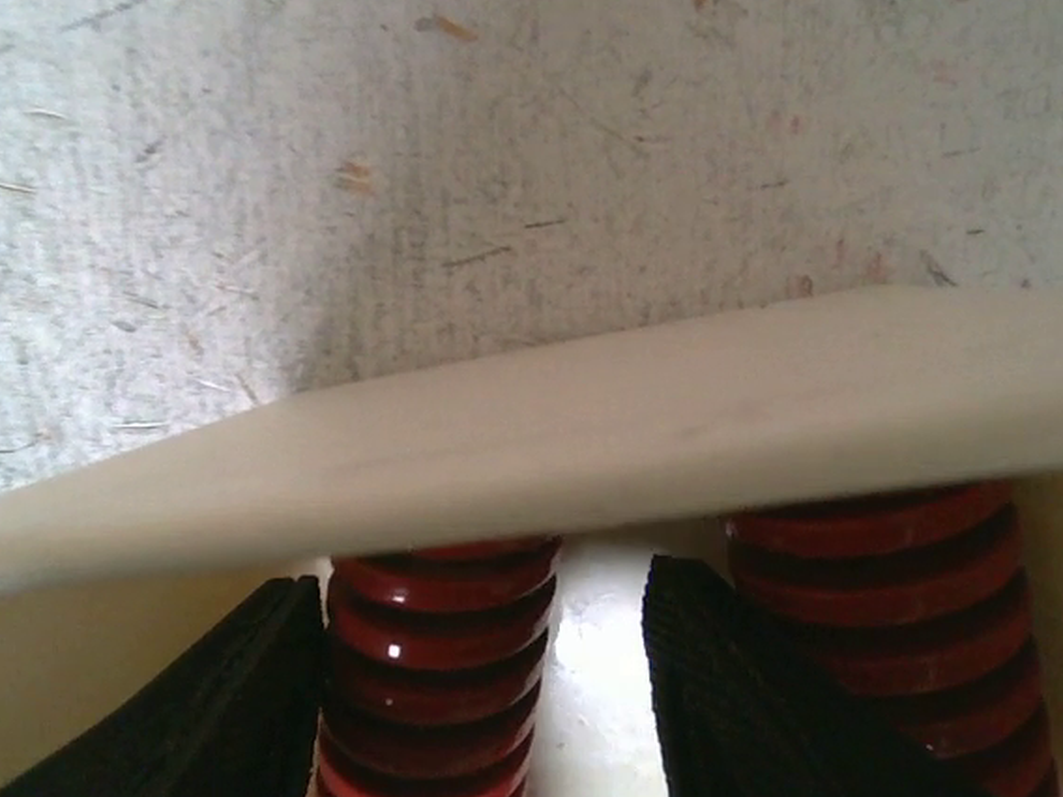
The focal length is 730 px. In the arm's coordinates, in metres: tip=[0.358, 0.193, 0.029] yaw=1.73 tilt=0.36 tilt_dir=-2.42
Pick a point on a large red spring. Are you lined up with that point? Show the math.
Large red spring: pixel (438, 633)
Going straight down, the gripper lands at: (471, 601)
Gap right in the image: about -0.002 m
Gap up in the image: about 0.002 m
Image right, in the arm's axes = (cos(yaw), sin(yaw)) = (cos(1.73), sin(1.73)) = (-0.159, 0.987)
Image up, in the arm's axes = (-sin(yaw), cos(yaw)) = (-0.987, -0.159)
Move = gap right * image right + gap up * image up = -0.002 * (-0.159, 0.987) + 0.002 * (-0.987, -0.159) = (-0.002, -0.002) m
New position = tip + move = (0.358, 0.193) + (-0.002, -0.002) = (0.356, 0.191) m
Distance to move = sqrt((-0.002)^2 + (-0.002)^2) = 0.003 m
Lined up (within 0.02 m)? 0.003 < 0.02, so yes
